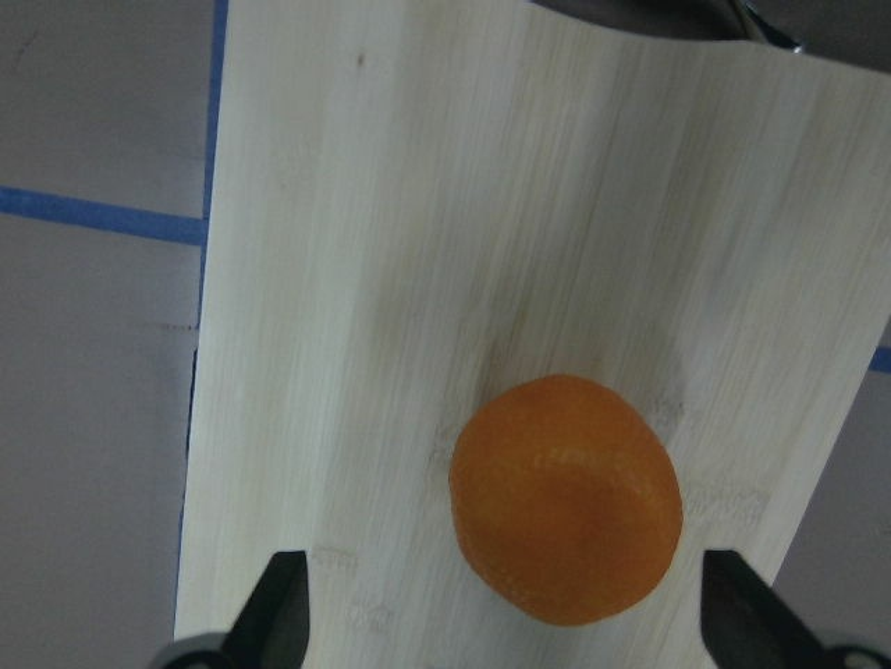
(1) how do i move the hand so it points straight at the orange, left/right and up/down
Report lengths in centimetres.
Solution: 2 cm right, 1 cm up
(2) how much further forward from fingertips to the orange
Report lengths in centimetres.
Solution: 2 cm
